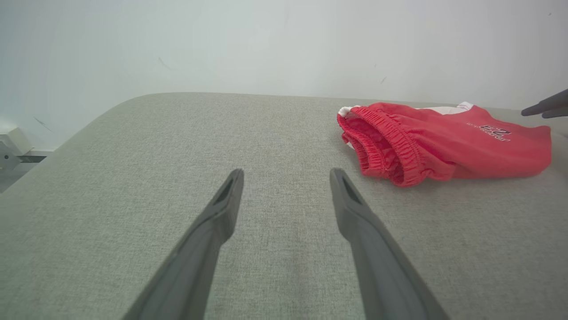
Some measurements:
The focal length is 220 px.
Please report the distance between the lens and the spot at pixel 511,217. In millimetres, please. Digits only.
211
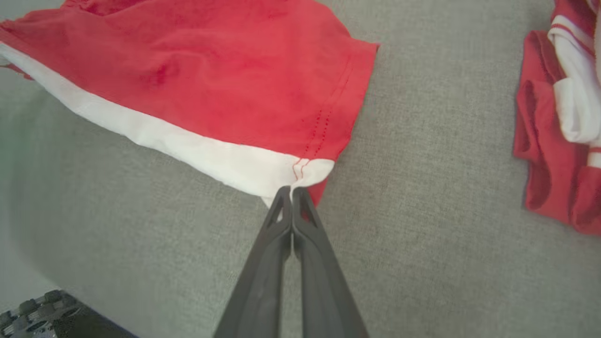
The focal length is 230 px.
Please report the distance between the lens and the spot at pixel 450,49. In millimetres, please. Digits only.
173
